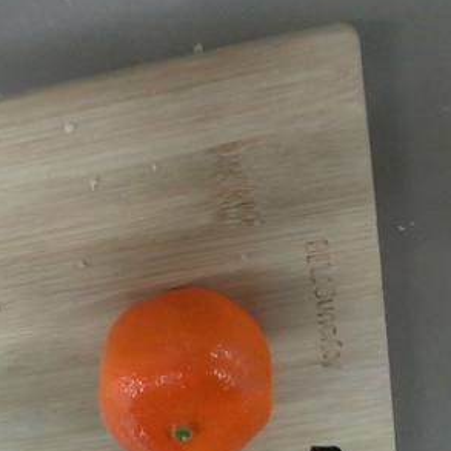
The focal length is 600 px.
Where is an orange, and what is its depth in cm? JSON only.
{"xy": [187, 377], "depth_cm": 22.0}
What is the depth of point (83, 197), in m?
0.25
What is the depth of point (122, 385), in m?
0.23
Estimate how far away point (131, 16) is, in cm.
23.1
